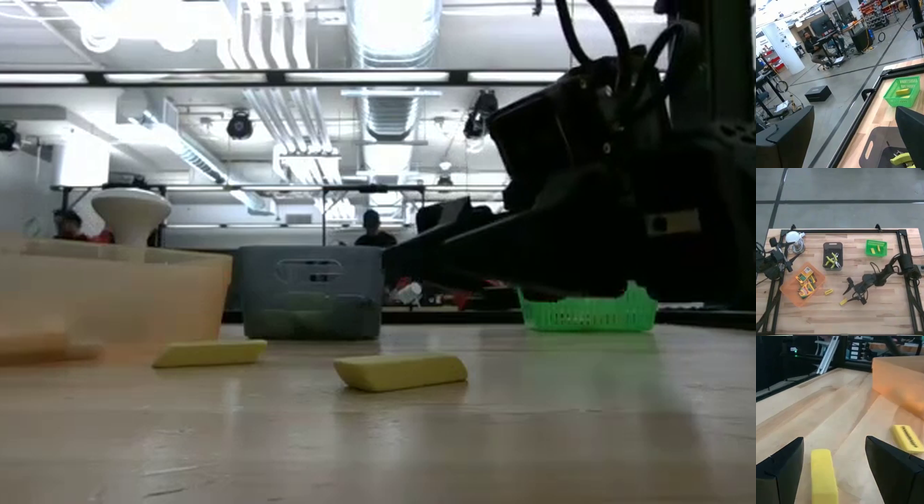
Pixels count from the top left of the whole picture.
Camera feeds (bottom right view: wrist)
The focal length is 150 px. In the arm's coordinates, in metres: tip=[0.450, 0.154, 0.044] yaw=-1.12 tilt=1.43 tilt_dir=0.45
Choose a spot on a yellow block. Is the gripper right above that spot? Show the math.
Yellow block: pixel (824, 475)
Where the gripper would land: (835, 482)
Offset right in the picture ≈ -0.009 m
Offset up in the picture ≈ 0.008 m
Picture right, in the arm's axes = (cos(yaw), sin(yaw)) = (cos(-1.12), sin(-1.12)) = (0.436, -0.900)
Picture up, in the arm's axes = (-sin(yaw), cos(yaw)) = (0.900, 0.436)
Move = offset right * picture right + offset up * picture up = -0.009 * (0.436, -0.900) + 0.008 * (0.900, 0.436) = (0.003, 0.012) m
Goal = tip + move = (0.450, 0.154) + (0.003, 0.012) = (0.453, 0.166) m
Length of the move = sqrt(0.003^2 + 0.012^2) = 0.012 m
Lined up (within 0.02 m)? 0.012 < 0.02, so yes
